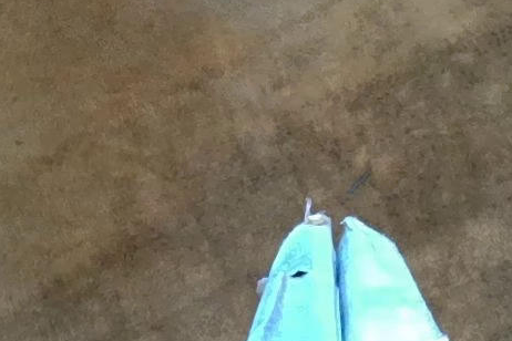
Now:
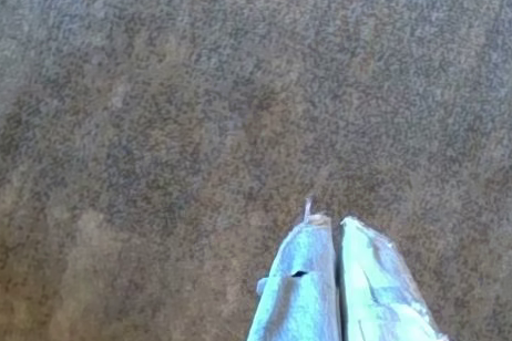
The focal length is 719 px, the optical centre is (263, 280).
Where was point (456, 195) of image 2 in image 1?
out of view
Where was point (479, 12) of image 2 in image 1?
out of view
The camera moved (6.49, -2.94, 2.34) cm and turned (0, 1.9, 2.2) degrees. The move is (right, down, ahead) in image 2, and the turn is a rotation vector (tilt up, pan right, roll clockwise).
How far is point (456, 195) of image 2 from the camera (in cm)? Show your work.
Match in image 1: out of view, so can't triangulate
Depth by eye ≈ 57.4 cm
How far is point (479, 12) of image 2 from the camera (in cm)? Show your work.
Match in image 1: out of view, so can't triangulate
Depth by eye ≈ 57.3 cm
